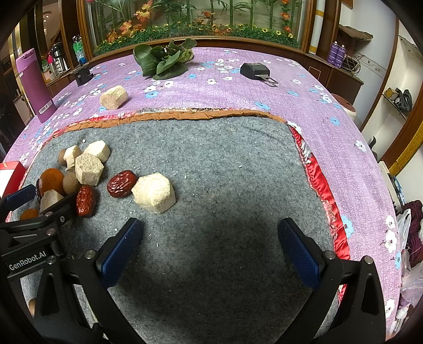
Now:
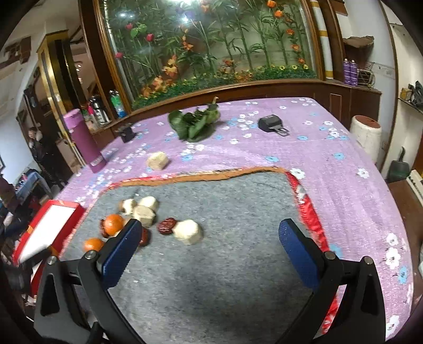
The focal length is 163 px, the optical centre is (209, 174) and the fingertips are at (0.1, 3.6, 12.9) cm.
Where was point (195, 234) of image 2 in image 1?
[166, 197]
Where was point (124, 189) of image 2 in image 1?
[69, 135]
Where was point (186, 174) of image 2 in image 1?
[150, 111]
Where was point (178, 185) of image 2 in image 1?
[139, 125]
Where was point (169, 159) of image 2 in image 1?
[128, 96]
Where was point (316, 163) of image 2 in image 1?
[312, 122]
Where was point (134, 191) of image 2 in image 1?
[81, 136]
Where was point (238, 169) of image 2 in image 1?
[222, 109]
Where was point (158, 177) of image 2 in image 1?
[112, 116]
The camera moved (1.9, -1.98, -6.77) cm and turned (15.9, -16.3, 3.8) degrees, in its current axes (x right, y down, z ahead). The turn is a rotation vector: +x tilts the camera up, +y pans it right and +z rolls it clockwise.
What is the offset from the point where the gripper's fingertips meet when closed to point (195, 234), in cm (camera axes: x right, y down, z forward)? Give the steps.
In image 1: (166, 197)
Lens distortion: small
Without the rotation = (166, 197) rotated by (-15.9, 16.3, -3.8) degrees = (215, 246)
Disparity in x = 215 - 195 = 20 px
Pixels from centre = 215 - 209 = 6 px
Depth = (focal length * move right - pixels from centre * move ahead) / disparity = (163 * 1.9 - 6 * (-6.77)) / 20 = (309.7 - (-40.62)) / 20 = 350.32 / 20 = 17.5 cm
Right of the camera ~ -1.6 cm
Down from the camera ~ 6.8 cm
From the fingertips = (right, down, depth) - fingertips = (-1.6, 6.8, 17.5) - (0.1, 3.6, 12.9) = (-1.7, 3.2, 4.6) cm
Would closing now pinch that exact spot? no
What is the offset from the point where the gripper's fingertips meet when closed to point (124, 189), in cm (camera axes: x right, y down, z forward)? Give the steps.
In image 1: (69, 135)
Lens distortion: too large to triangulate
Depth by eye ~ 29.2 cm
Right of the camera ~ -16.9 cm
Down from the camera ~ 3.0 cm
From the fingertips = (right, down, depth) - fingertips = (-16.9, 3.0, 29.2) - (0.1, 3.6, 12.9) = (-17.0, -0.6, 16.3) cm
Would closing now pinch that exact spot? no
